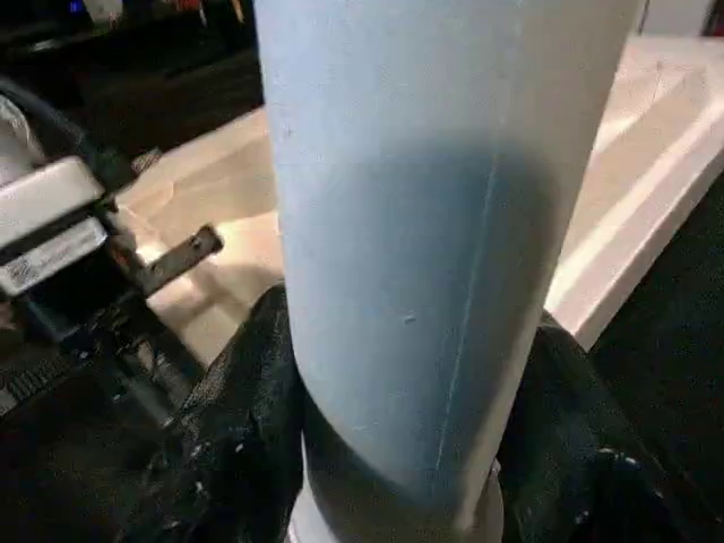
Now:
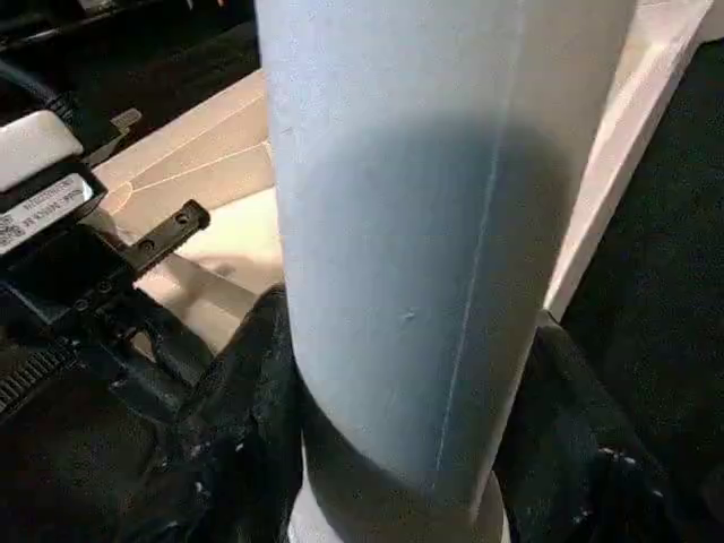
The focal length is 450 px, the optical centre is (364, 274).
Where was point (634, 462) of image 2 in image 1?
on the gripper
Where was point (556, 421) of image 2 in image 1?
on the gripper
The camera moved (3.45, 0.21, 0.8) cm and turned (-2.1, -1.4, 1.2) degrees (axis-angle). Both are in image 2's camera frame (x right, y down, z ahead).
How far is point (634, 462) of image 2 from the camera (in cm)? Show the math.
Match in image 1: it moves with the camera, so can't triangulate
Depth by eye ≈ 5.5 cm
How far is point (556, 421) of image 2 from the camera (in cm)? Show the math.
Match in image 1: it moves with the camera, so can't triangulate
Depth by eye ≈ 6.6 cm
